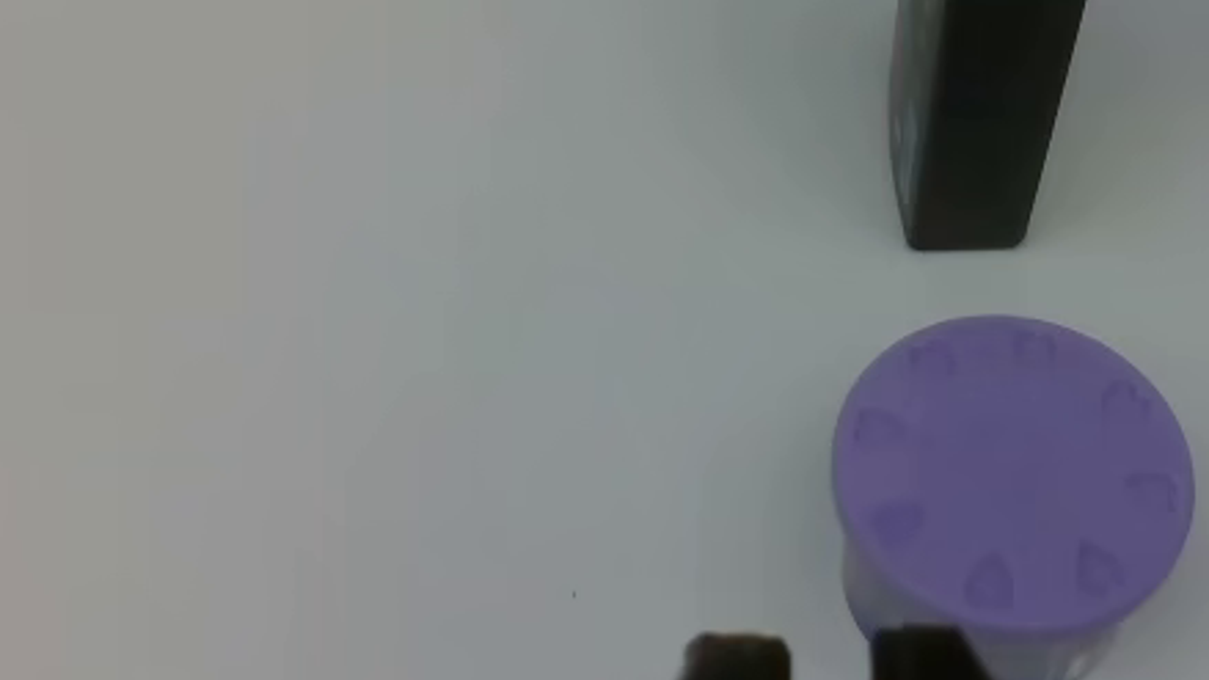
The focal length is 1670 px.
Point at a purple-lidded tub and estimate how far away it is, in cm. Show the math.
Pixel: (1012, 474)
Endpoints: (839, 424), (1169, 571)
Size in the image = √((1169 − 839)² + (571 − 424)²) = 361 px
True size ≈ 7.4 cm
Depth = focal length × true size / size in the image = 1670 × 7.4 / 361 = 34.2 cm
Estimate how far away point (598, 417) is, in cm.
41.6
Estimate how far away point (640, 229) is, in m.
0.45
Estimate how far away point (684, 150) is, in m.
0.47
